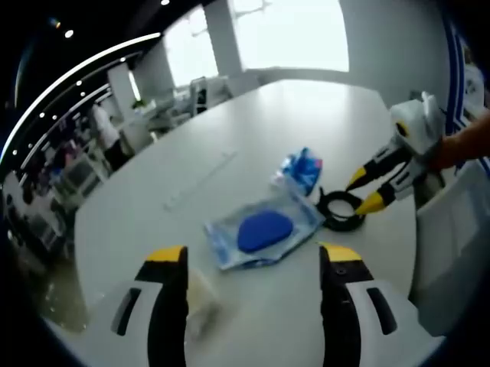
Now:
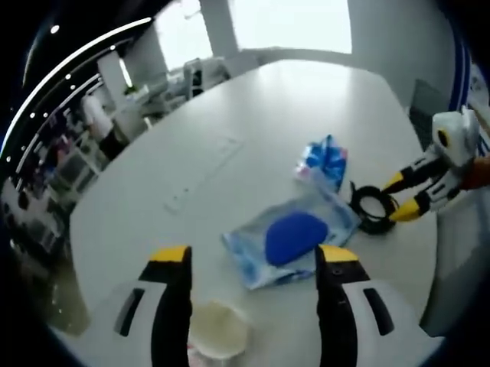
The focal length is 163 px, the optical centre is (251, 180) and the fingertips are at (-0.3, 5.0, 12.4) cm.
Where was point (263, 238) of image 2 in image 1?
[237, 229]
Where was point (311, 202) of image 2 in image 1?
[281, 202]
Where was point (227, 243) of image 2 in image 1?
[208, 233]
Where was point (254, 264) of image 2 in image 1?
[226, 250]
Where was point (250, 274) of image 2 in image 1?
[223, 257]
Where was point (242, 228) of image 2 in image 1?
[221, 221]
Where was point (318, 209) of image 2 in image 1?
[287, 209]
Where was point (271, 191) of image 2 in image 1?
[250, 194]
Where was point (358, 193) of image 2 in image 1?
[328, 197]
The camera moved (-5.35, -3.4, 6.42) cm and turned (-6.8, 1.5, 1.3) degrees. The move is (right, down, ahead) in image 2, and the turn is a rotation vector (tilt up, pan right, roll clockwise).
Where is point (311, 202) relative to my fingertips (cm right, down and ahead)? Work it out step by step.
Same point in image 1: (281, 202)
Lens distortion: too large to triangulate
Estimated depth ≈ 28.1 cm
Right of the camera ≈ 10.8 cm
Down from the camera ≈ 3.9 cm
From the fingertips = (right, down, depth) − fingertips = (10.8, 3.9, 28.1) − (-0.3, 5.0, 12.4) = (11.1, -1.1, 15.7) cm
Would the fingertips close on that exact spot? no
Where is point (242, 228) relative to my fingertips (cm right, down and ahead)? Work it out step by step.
Same point in image 1: (221, 221)
Lens distortion: small
Without the rotation = (221, 221) rotated by (6.8, -1.5, -1.3) degrees = (218, 202)
Disparity in y = 202 − 228 = -26 px
Pixels from centre = 202 − 180 = 22 px
Depth = (focal length × move down − pixels from centre × move ahead) ÷ disparity = (163 × (-3.4) − 22 × 6.42) ÷ (-26) = (-554.2 − 141.24) ÷ (-26) = -695.44 ÷ (-26) = 26.7 cm
Right of the camera ≈ -1.6 cm
Down from the camera ≈ 8.1 cm
From the fingertips = (right, down, depth) − fingertips = (-1.6, 8.1, 26.7) − (-0.3, 5.0, 12.4) = (-1.3, 3.1, 14.3) cm
Would the fingertips close on that exact spot? no
